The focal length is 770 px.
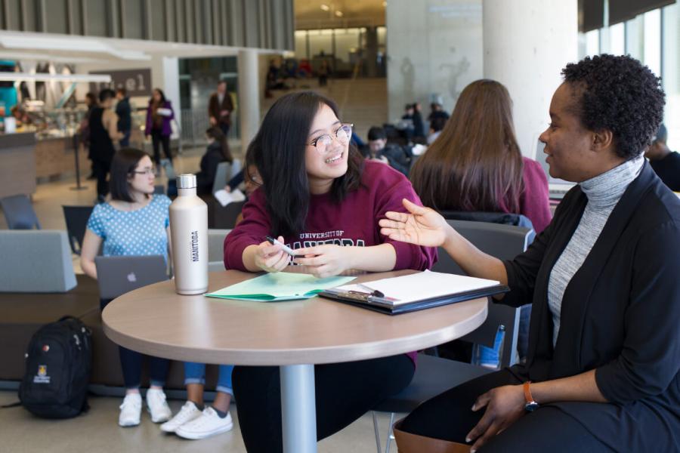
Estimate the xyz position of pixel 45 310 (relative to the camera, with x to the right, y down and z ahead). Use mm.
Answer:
(-1389, 398, 3619)

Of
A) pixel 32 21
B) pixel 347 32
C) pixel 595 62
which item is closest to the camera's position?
pixel 595 62

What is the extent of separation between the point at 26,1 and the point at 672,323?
9866 mm

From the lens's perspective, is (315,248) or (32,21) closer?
(315,248)

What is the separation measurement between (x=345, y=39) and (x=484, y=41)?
27.3 meters

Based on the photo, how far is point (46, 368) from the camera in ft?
10.6

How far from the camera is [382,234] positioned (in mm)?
1955

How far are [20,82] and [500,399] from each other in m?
18.1

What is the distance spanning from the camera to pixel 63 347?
3.22 meters

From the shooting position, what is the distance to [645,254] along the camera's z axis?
142 centimetres

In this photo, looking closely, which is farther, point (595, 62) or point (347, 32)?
point (347, 32)

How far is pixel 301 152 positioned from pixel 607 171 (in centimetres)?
79

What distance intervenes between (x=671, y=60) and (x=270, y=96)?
63.7 ft

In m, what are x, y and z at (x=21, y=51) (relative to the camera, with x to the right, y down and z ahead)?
(-6.30, -3.46, 15.17)

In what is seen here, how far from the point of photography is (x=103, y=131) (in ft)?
33.8

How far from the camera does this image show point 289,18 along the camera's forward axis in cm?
1700

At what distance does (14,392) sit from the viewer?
3578 mm

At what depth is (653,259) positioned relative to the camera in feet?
4.62

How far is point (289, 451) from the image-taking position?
1619mm

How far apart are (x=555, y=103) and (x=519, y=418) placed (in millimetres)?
649

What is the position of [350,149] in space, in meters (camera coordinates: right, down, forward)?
(0.03, -0.22, 2.16)

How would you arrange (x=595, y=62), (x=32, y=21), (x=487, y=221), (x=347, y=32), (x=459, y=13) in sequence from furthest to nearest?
(x=347, y=32)
(x=459, y=13)
(x=32, y=21)
(x=487, y=221)
(x=595, y=62)
